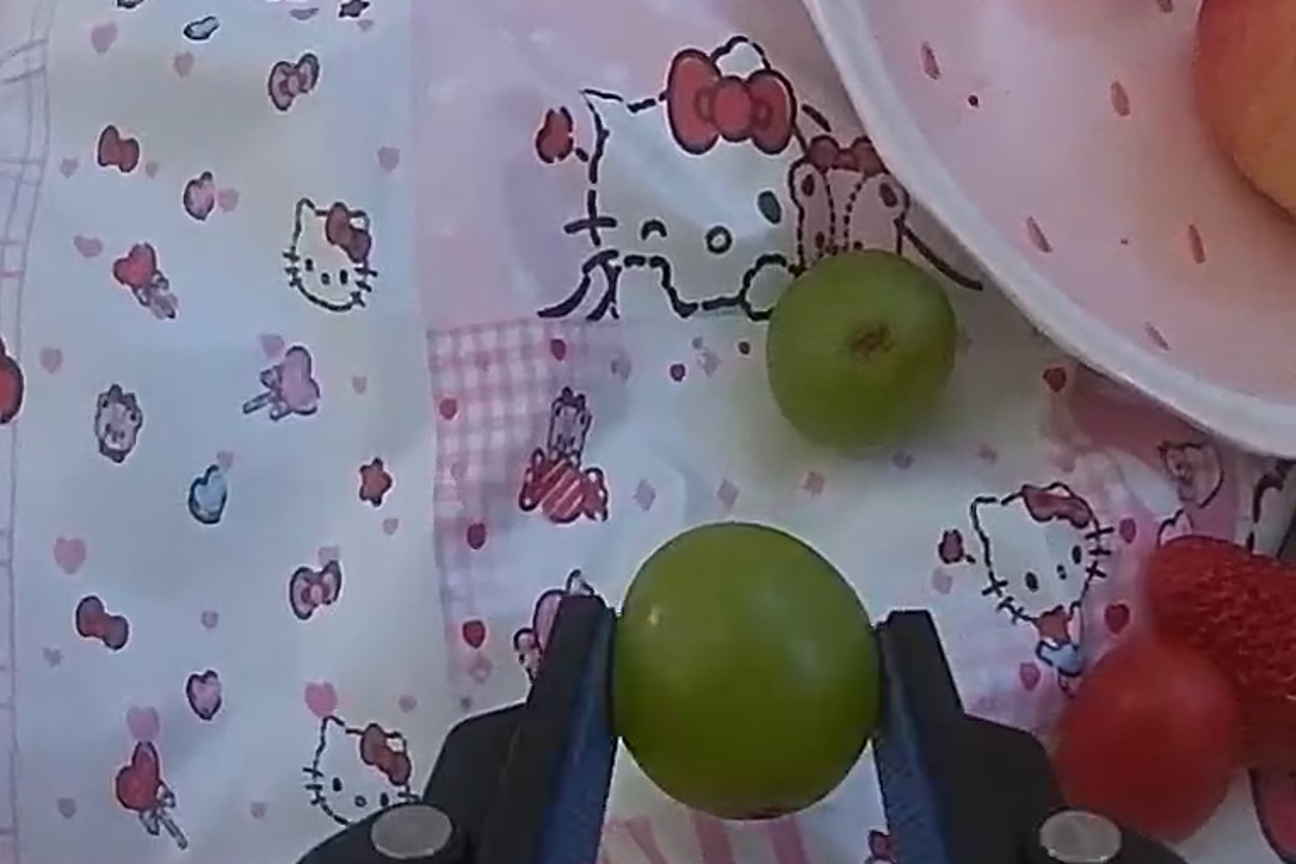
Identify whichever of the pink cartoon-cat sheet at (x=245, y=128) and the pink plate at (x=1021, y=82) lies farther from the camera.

pink plate

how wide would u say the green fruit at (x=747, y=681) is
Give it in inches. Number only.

1.1

